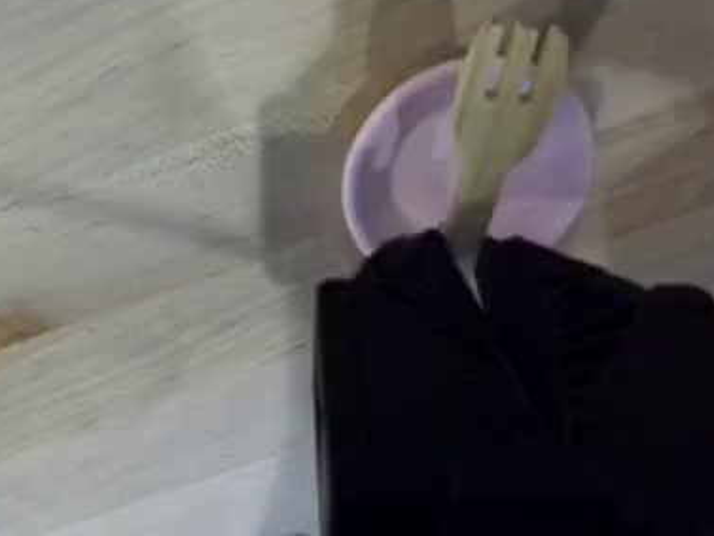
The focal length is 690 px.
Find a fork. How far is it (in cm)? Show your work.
Location: (500, 101)
Edge pixels: (453, 113), (530, 150)
Size in the image = √((530 − 453)² + (150 − 113)²) = 85 px
Real size ≈ 2.4 cm
Distance = focal length × real size / size in the image = 690 × 2.4 / 85 = 19.5 cm
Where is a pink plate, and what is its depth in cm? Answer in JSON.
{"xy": [410, 169], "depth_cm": 21.6}
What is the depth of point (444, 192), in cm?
22.2
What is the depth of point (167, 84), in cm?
19.9
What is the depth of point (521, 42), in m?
0.181
